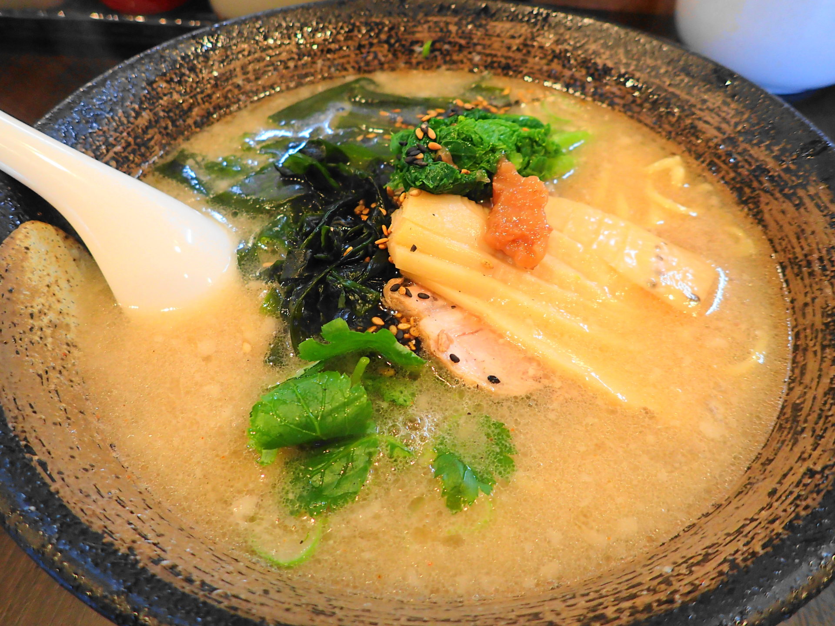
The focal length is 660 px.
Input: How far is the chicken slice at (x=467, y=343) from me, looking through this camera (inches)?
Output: 6.5in
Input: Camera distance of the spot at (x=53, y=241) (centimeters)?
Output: 17.0cm
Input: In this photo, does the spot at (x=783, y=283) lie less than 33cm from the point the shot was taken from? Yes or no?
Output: yes
